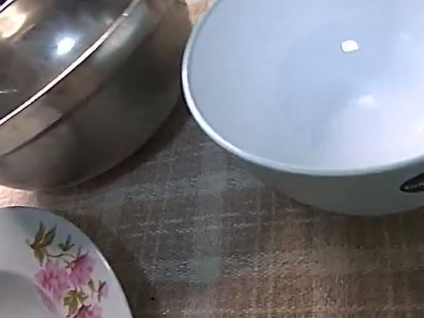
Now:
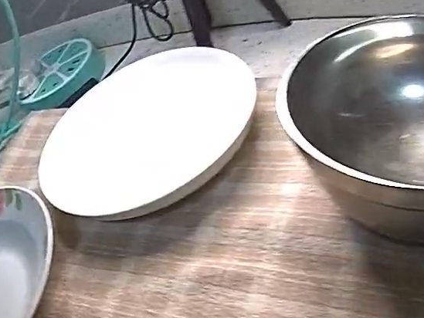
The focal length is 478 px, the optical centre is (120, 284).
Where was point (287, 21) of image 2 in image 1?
hidden
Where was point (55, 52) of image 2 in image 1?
out of view
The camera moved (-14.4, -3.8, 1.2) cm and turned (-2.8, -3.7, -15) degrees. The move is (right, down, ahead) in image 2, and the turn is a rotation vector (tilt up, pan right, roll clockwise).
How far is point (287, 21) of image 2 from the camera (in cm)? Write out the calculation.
Same point in image 1: hidden, so can't triangulate
Estimated depth ~ 41.2 cm
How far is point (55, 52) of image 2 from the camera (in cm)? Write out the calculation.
Same point in image 1: out of view, so can't triangulate
Estimated depth ~ 56.5 cm
